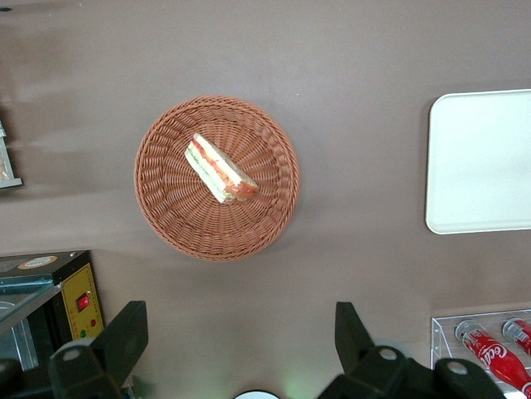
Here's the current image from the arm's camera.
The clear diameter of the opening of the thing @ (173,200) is 27.6 centimeters.
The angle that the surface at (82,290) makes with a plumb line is 1°.
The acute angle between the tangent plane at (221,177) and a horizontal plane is 40°.
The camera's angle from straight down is 11°.
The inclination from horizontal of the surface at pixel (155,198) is 55°.
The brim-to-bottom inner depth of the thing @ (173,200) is 4.4 centimeters.
